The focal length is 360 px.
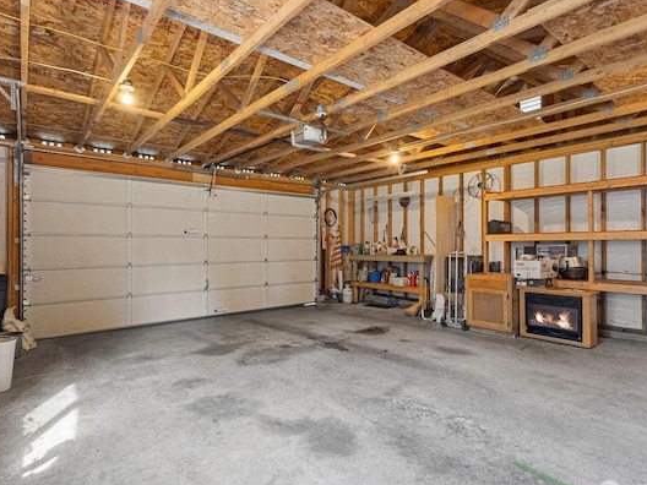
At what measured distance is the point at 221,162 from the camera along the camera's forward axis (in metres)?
6.90

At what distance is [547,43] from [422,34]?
1.06 m

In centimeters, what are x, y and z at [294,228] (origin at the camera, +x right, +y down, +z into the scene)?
(-66, -32, 813)

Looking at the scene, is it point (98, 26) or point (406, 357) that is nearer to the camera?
point (98, 26)

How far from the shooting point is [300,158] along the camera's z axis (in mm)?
6731

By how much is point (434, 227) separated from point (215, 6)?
611 centimetres

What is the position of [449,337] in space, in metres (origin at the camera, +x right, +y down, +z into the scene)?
(1.84, 1.39, 5.28)

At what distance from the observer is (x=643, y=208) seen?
5097mm

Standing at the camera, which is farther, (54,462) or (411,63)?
(411,63)

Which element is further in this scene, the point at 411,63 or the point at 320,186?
the point at 320,186

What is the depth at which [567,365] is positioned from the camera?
3966mm

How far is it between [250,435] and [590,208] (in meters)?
5.19

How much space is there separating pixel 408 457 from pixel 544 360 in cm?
278

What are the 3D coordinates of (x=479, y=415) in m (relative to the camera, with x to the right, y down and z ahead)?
(1.21, 1.35, 2.79)

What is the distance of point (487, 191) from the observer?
20.2ft

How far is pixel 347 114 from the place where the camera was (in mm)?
4554

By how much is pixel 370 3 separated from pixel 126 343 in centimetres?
502

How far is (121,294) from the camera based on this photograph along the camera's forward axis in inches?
231

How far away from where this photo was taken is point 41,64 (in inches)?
136

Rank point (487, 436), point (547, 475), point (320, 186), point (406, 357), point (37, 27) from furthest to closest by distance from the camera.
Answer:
point (320, 186)
point (406, 357)
point (37, 27)
point (487, 436)
point (547, 475)

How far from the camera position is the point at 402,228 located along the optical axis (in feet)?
26.8

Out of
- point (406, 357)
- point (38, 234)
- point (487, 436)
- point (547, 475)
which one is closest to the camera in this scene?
point (547, 475)

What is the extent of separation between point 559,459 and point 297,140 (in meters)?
3.75
